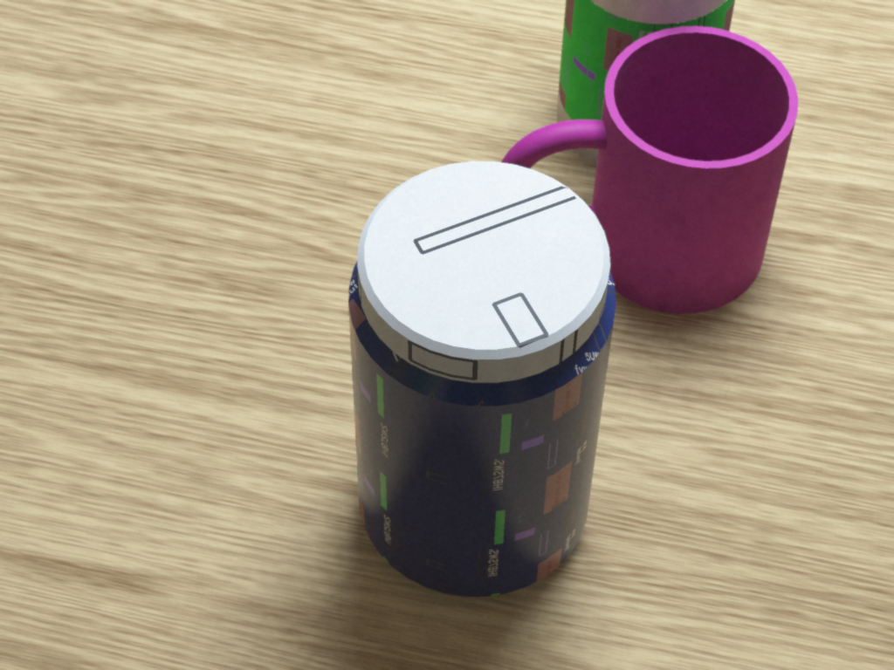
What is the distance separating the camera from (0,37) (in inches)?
30.24

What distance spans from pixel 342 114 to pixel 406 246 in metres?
0.224

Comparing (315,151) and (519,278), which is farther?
(315,151)

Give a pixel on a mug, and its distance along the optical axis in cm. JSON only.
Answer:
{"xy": [671, 202], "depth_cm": 64.1}

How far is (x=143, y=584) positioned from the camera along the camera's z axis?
0.622 meters

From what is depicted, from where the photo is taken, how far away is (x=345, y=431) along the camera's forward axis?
25.90 inches

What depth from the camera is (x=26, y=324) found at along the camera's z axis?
684 mm

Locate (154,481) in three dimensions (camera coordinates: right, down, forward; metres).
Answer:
(-0.099, 0.050, 0.645)

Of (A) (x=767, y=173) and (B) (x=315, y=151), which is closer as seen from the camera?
(A) (x=767, y=173)

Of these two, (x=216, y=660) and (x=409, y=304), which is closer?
(x=409, y=304)

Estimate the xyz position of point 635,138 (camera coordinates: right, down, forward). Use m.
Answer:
(0.063, -0.066, 0.632)

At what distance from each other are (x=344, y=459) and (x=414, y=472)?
93mm

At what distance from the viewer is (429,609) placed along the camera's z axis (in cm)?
61.8

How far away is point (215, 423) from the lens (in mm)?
659

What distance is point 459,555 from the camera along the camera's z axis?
0.592 meters

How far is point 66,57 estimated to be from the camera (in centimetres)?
76.2

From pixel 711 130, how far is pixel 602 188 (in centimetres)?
5.8

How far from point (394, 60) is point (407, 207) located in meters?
0.235
